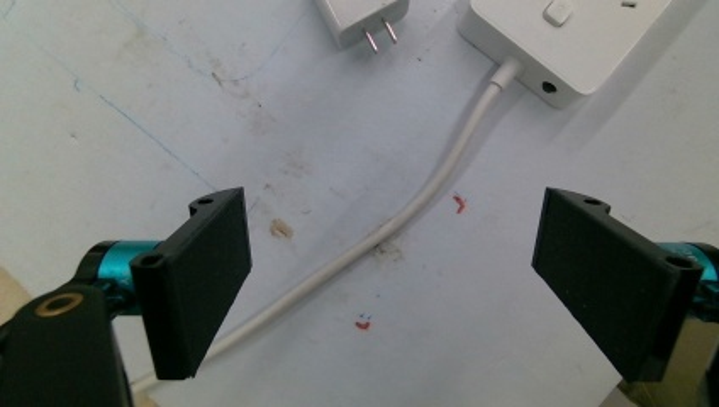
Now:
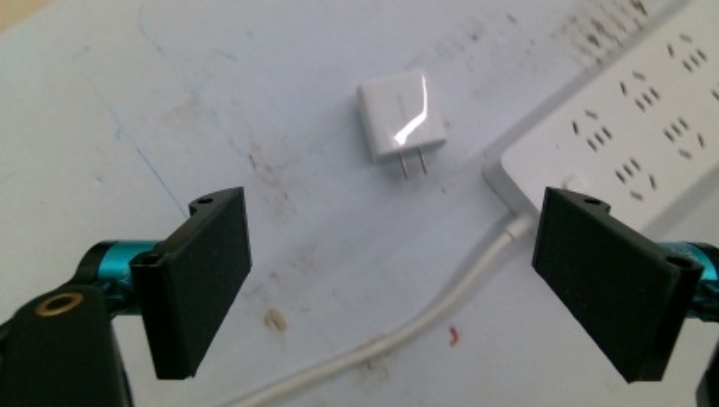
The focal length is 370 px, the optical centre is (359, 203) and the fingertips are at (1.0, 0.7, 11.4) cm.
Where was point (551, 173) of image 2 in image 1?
[530, 5]
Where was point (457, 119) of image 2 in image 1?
out of view
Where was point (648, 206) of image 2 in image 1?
[643, 13]
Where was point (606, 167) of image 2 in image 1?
out of view
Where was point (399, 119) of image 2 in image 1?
out of view
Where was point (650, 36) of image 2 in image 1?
out of view
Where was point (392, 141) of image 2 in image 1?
[352, 16]
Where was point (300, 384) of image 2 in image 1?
[319, 280]
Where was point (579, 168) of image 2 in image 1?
out of view
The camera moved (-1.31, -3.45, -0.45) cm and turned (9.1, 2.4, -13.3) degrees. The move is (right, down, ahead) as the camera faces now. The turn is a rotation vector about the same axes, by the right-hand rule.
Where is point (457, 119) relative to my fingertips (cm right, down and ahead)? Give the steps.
Same point in image 1: out of view, so can't triangulate
Depth by eye ≈ 25.5 cm
Right of the camera = (x − centre x) × depth / focal length = (457 − 359) × 25.5 / 370 = 6.8 cm
Down from the camera = (y − centre y) × depth / focal length = (119 − 203) × 25.5 / 370 = -5.8 cm
Offset = (right, down, depth) − fingertips = (6.8, -5.8, 25.5) − (1.0, 0.7, 11.4) = (5.8, -6.5, 14.1) cm
Between the fingers? no
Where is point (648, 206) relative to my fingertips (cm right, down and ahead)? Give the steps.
Same point in image 1: (643, 13)
Lens distortion: small
With the camera's turn undone = (643, 13) rotated by (-9.1, -2.4, 13.3) degrees = (632, 147)
Parallax in y = 147 − 206 = -59 px
Pixels from centre = 147 − 203 = -56 px
Depth = (focal length × move down − pixels from centre × move ahead) / parallax = (370 × (-3.45) − (-56) × (-0.45)) / (-59) = (-1276.5 − 25.2) / (-59) = -1301.7 / (-59) = 22.1 cm
Right of the camera ≈ 17.5 cm
Down from the camera ≈ 0.1 cm
Offset = (right, down, depth) − fingertips = (17.5, 0.1, 22.1) − (1.0, 0.7, 11.4) = (16.5, -0.6, 10.7) cm
Between the fingers? no
